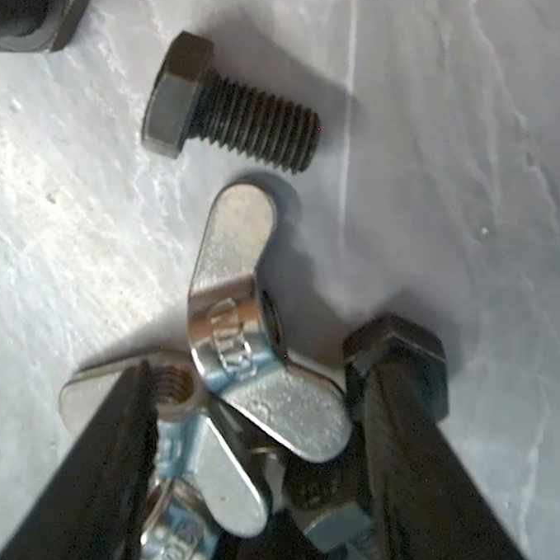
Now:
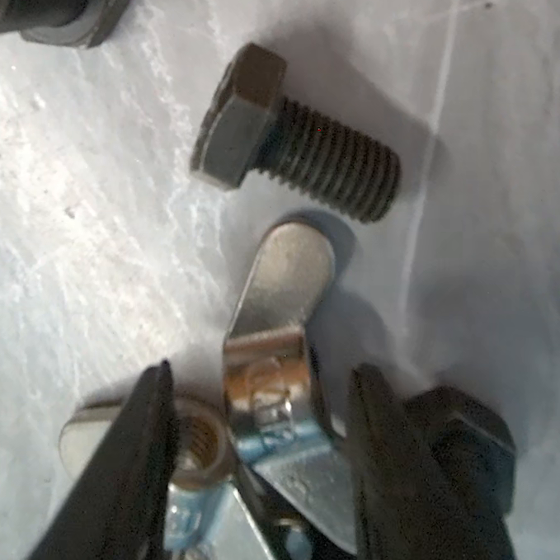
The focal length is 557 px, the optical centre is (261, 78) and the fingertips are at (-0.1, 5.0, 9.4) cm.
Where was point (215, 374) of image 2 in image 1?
[183, 322]
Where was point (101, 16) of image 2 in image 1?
[59, 24]
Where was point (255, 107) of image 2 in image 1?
[184, 81]
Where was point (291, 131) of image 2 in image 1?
[220, 100]
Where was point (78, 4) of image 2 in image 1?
[38, 14]
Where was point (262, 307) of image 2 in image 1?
[218, 258]
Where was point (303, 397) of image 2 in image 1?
[257, 329]
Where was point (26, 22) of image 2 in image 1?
out of view
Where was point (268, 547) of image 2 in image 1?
[241, 466]
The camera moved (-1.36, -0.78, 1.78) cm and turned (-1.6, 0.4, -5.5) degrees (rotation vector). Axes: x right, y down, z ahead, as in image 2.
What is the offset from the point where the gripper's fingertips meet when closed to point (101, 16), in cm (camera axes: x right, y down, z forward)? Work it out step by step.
Match in image 1: (59, 24)
Lens distortion: small
Without the rotation = (59, 24) rotated by (1.6, -0.4, 5.5) degrees = (61, -11)
Disparity in x = 61 - 101 = -40 px
Pixels from centre = 61 - 261 = -200 px
Depth = (focal length × move right - pixels from centre × move ahead) / disparity = (557 × (-1.36) - (-200) × 1.78) / (-40) = (-757.52 - (-356)) / (-40) = -401.52 / (-40) = 10.0 cm
Right of the camera = (x - centre x) × depth / focal length = (101 - 261) × 10.0 / 557 = -2.9 cm
Down from the camera = (y - centre y) × depth / focal length = (16 - 78) × 10.0 / 557 = -1.1 cm
Offset = (right, down, depth) - fingertips = (-2.9, -1.1, 10.0) - (-0.1, 5.0, 9.4) = (-2.8, -6.1, 0.6) cm
Between the fingers? no
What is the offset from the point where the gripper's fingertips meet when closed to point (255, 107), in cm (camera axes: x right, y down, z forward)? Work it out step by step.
Match in image 1: (184, 81)
Lens distortion: small
Without the rotation = (184, 81) rotated by (1.6, -0.4, 5.5) degrees = (181, 58)
Disparity in x = 181 - 255 = -74 px
Pixels from centre = 181 - 261 = -80 px
Depth = (focal length × move right - pixels from centre × move ahead) / disparity = (557 × (-1.36) - (-80) × 1.78) / (-74) = (-757.52 - (-142.4)) / (-74) = -615.12 / (-74) = 8.3 cm
Right of the camera = (x - centre x) × depth / focal length = (255 - 261) × 8.3 / 557 = -0.1 cm
Down from the camera = (y - centre y) × depth / focal length = (107 - 78) × 8.3 / 557 = 0.4 cm
Offset = (right, down, depth) - fingertips = (-0.1, 0.4, 8.3) - (-0.1, 5.0, 9.4) = (0.0, -4.6, -1.1) cm
Between the fingers? no
